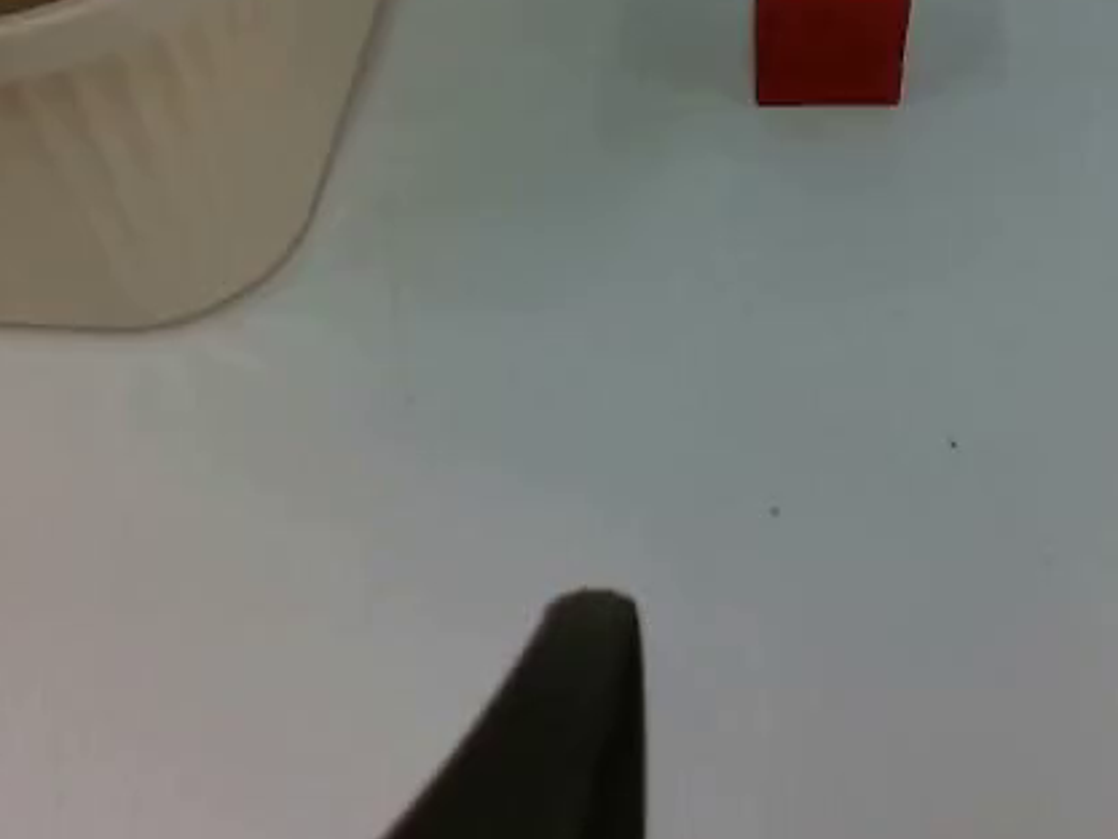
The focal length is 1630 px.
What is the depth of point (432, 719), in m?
0.42
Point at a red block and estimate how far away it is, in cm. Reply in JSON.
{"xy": [829, 1], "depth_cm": 52.1}
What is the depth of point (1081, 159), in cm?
54.4
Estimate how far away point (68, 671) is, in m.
0.43
